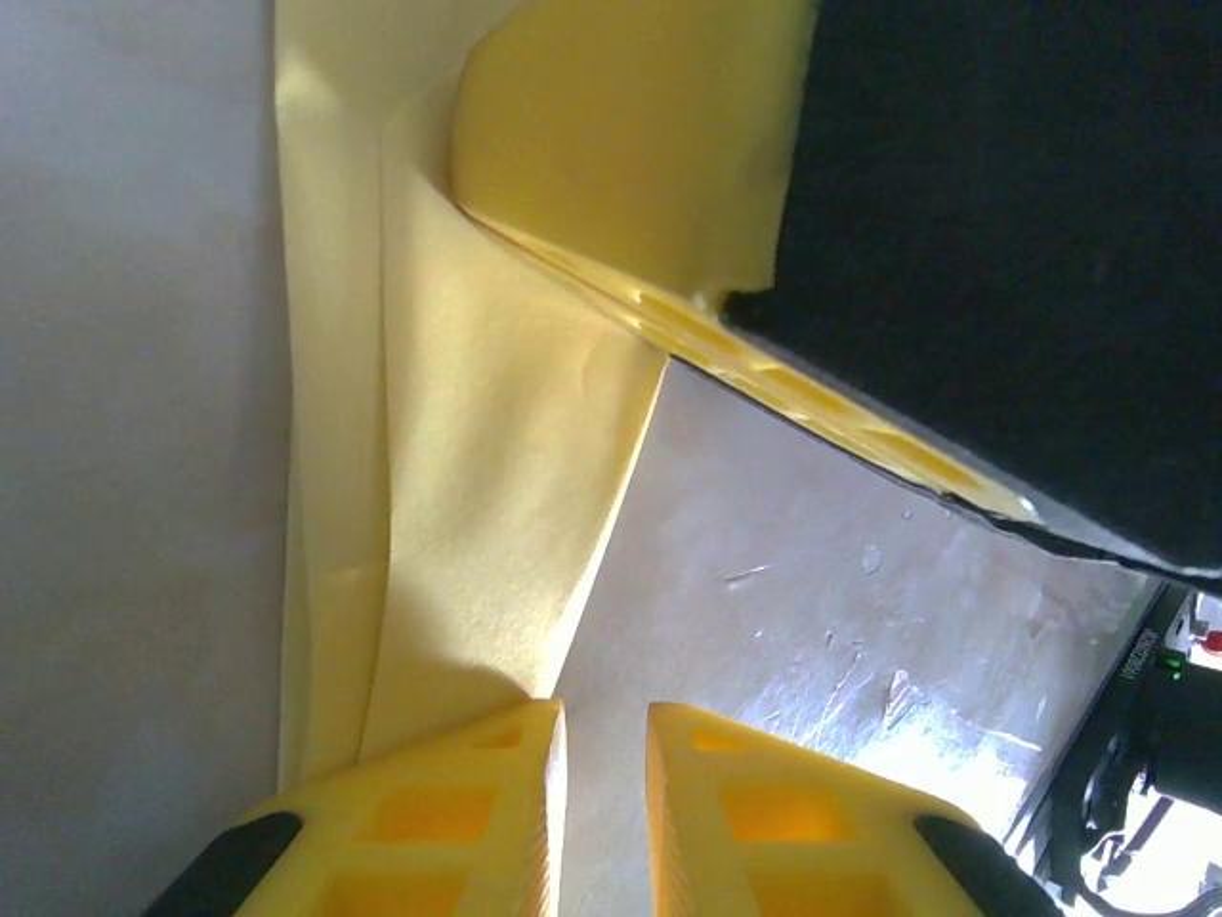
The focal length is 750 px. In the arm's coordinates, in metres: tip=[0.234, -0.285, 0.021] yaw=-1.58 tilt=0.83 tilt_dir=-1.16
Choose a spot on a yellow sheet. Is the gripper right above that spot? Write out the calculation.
Yellow sheet: pixel (472, 405)
Spot straight below the gripper: (559, 715)
Offset right in the image ~ -0.013 m
Offset up in the image ~ 0.042 m
Image right, in the arm's axes = (cos(yaw), sin(yaw)) = (cos(-1.58), sin(-1.58)) = (-0.009, -1.000)
Image up, in the arm's axes = (-sin(yaw), cos(yaw)) = (1.000, -0.009)
Move = offset right * image right + offset up * image up = -0.013 * (-0.009, -1.000) + 0.042 * (1.000, -0.009) = (0.042, 0.013) m
Goal = tip + move = (0.234, -0.285) + (0.042, 0.013) = (0.276, -0.272) m
Distance to move = sqrt(0.042**2 + 0.013**2) = 0.044 m
Lined up (within 0.02 m)? 0.044 >= 0.02, so no
